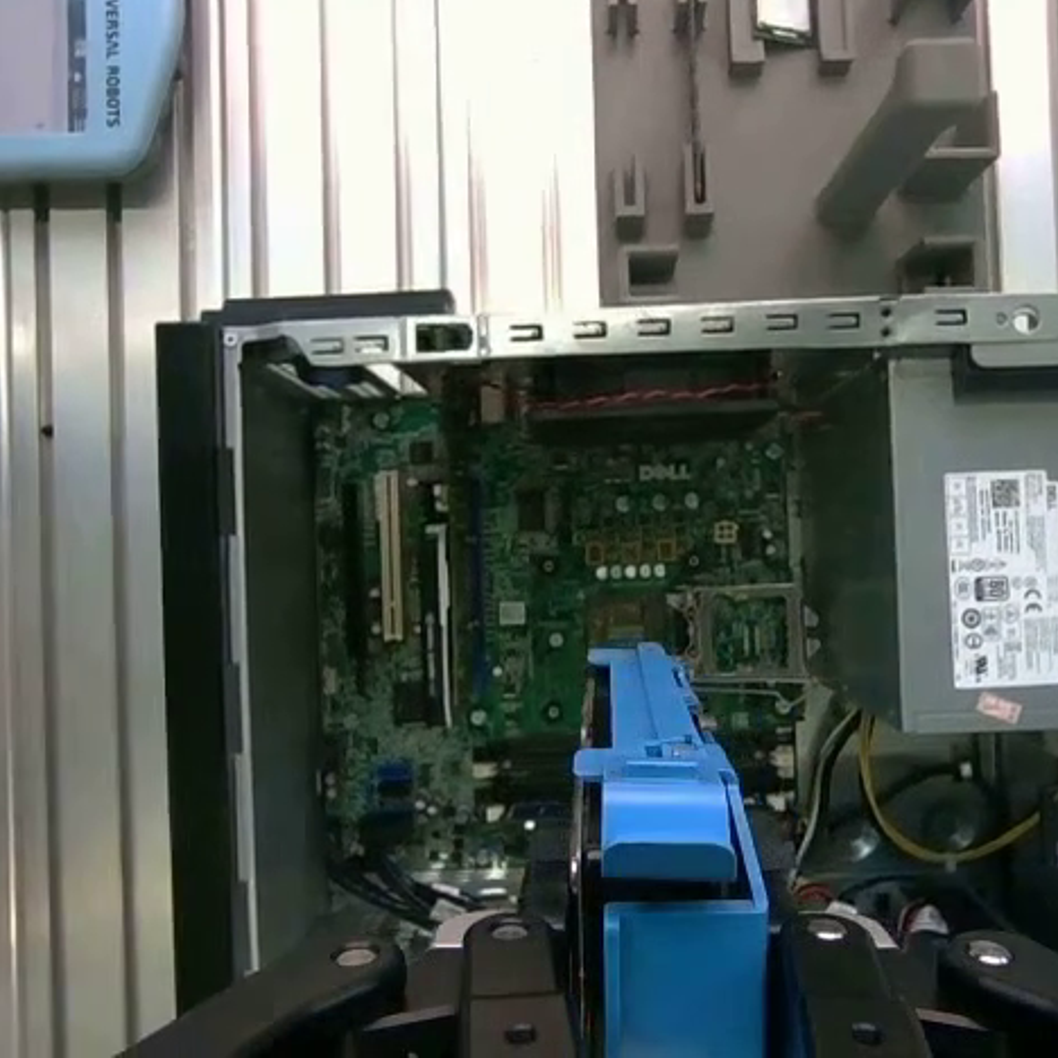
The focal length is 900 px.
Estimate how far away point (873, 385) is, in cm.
33.9
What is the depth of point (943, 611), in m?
0.32
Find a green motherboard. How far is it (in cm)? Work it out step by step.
Pixel: (491, 550)
Opposite edges: (322, 637), (806, 624)
Apparent span = sqrt((806 - 322)^2 + (637 - 624)^2) = 484 px
Actual span: about 24.6 cm
Depth = focal length * actual span / apparent span = 900 * 24.6 / 484 = 45.7 cm
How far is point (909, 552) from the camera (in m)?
0.32
